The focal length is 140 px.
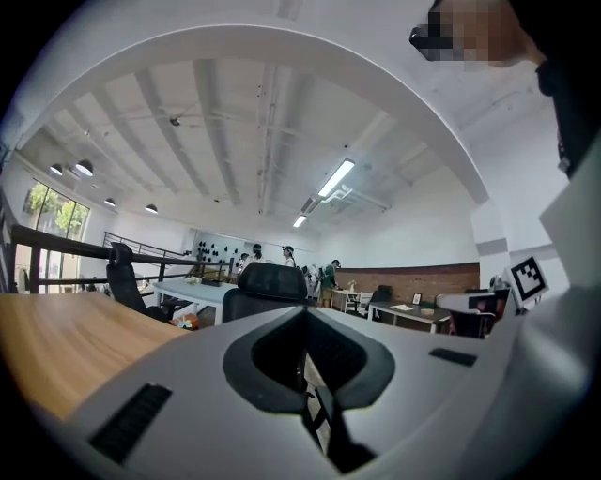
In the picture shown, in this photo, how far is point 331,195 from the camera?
293.4 cm

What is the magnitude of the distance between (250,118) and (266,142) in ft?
1.863

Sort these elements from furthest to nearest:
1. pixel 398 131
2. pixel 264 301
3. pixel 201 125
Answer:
pixel 201 125
pixel 398 131
pixel 264 301

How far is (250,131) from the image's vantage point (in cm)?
236.8

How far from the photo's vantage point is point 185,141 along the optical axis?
2625 mm

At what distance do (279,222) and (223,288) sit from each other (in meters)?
4.659

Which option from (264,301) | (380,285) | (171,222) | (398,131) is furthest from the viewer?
(171,222)

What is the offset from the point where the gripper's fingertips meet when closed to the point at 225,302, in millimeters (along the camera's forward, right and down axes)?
(576, -429, 296)

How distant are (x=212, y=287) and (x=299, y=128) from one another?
2906 mm

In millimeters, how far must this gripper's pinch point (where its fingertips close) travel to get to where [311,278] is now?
5268

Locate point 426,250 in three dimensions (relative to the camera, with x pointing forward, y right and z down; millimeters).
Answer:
(2021, 2169, 208)

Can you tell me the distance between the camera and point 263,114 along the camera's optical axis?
5.820 feet

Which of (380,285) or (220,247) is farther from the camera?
(220,247)

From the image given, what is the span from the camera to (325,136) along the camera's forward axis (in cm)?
221.0

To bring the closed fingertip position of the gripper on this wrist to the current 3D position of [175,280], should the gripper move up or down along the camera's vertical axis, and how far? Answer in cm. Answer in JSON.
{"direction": "down", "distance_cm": 47.4}

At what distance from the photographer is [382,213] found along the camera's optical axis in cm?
317.6

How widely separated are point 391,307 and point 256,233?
17.695ft

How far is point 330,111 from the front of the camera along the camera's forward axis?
1.731 metres

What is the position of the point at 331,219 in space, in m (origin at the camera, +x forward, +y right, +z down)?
(5.108, 1.033, -0.702)

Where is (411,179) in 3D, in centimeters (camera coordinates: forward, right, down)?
(242.7, 228.8, -125.3)

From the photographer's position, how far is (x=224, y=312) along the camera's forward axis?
664 mm

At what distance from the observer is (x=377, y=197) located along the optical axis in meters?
3.218

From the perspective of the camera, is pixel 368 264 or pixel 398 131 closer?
pixel 398 131

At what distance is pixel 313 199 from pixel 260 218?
3470 millimetres

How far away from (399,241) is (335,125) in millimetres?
2525

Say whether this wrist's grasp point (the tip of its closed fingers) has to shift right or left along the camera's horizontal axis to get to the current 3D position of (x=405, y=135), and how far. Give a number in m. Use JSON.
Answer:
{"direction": "right", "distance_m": 1.610}

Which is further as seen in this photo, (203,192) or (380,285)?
(203,192)
